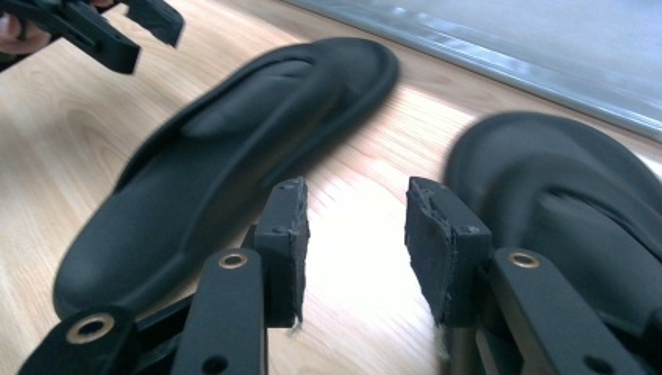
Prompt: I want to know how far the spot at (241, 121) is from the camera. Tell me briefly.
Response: That's 228 mm.

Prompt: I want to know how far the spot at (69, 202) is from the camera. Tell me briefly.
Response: That's 273 mm.

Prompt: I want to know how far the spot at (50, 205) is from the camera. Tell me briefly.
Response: That's 275 mm.

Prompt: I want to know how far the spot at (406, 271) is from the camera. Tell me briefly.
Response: That's 191 mm.

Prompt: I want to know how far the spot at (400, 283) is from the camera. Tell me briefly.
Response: That's 188 mm.

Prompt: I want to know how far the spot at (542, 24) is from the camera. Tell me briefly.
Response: That's 279 mm.

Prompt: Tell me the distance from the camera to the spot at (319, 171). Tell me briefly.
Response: It's 243 mm away.

